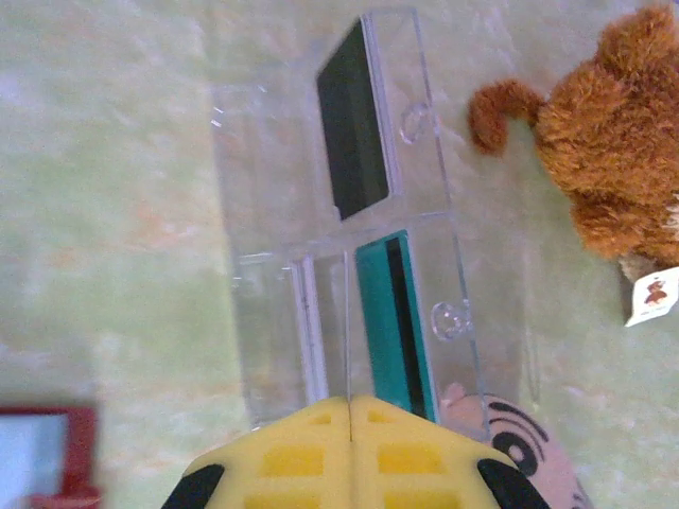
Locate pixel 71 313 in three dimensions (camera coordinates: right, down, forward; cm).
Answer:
(-15.4, 3.3, 23.2)

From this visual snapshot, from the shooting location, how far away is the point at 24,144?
0.238 m

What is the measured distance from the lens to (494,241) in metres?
0.299

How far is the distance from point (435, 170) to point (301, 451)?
10.04 inches

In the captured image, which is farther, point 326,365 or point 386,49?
point 386,49

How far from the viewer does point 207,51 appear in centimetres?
27.0

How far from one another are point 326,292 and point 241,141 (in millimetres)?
112

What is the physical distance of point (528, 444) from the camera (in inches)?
8.41

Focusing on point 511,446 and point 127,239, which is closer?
point 511,446

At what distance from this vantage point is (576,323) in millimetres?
305

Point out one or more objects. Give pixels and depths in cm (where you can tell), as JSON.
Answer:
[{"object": "clear stand", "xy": [265, 212]}, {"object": "dark credit card", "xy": [353, 122], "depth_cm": 20.3}, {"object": "teal credit card", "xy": [393, 318]}]

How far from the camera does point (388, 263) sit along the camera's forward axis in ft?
0.647

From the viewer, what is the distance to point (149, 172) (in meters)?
0.252

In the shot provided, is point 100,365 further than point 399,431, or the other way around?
point 100,365

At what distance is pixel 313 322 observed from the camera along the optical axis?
0.262 m

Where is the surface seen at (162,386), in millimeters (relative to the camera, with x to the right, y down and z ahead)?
(-104, 76, 237)

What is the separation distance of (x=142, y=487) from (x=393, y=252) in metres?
0.191

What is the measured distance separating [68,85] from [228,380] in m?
0.203
